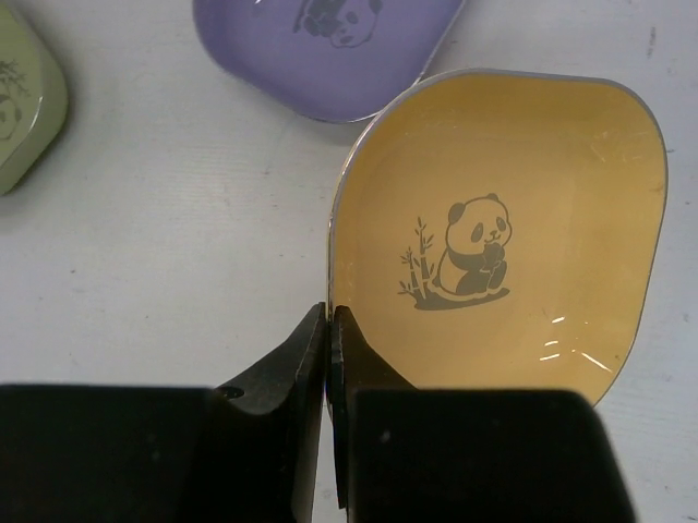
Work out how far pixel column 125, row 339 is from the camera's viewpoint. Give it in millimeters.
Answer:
It's 301 millimeters away.
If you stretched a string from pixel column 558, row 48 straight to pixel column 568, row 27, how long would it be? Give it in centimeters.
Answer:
Close to 1.1 centimeters.
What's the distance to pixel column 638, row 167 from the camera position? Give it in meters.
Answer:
Somewhere near 0.170 meters.
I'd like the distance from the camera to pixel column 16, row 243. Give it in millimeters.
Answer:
Around 324 millimeters.
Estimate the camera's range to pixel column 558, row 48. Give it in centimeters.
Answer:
The depth is 22.1 centimeters.
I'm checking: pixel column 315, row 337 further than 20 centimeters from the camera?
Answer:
no
